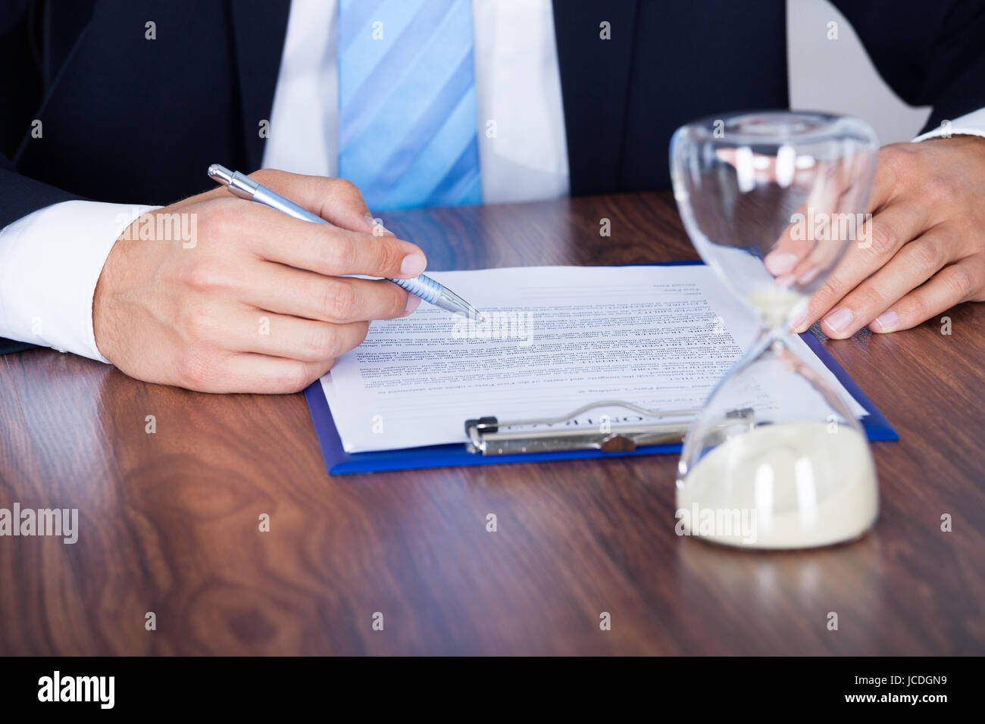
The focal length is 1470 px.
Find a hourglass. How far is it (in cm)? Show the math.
Pixel: (774, 268)
Opposite edges: (771, 111), (777, 546)
Size in pixels = √((777 - 771)² + (546 - 111)²) = 435 px
True size ≈ 14.8 cm
Distance = focal length × true size / size in pixels = 1470 × 14.8 / 435 = 50.0 cm
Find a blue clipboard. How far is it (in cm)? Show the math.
Pixel: (467, 458)
Opposite edges: (324, 453), (866, 399)
Size in pixels = √((866 - 324)² + (453 - 399)²) = 545 px
True size ≈ 21.3 cm
Distance = focal length × true size / size in pixels = 1470 × 21.3 / 545 = 57.5 cm
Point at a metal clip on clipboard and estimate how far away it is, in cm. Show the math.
Pixel: (585, 438)
Opposite edges: (469, 439), (752, 422)
Size in pixels = √((752 - 469)² + (439 - 422)²) = 284 px
True size ≈ 11.0 cm
Distance = focal length × true size / size in pixels = 1470 × 11.0 / 284 = 56.9 cm
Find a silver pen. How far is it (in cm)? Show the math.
Pixel: (305, 215)
Opposite edges: (211, 166), (483, 319)
Size in pixels = √((483 - 211)² + (319 - 166)²) = 312 px
True size ≈ 13.8 cm
Distance = focal length × true size / size in pixels = 1470 × 13.8 / 312 = 65.0 cm
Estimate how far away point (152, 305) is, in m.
0.651
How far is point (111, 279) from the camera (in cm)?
67.5
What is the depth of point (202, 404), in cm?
63.3
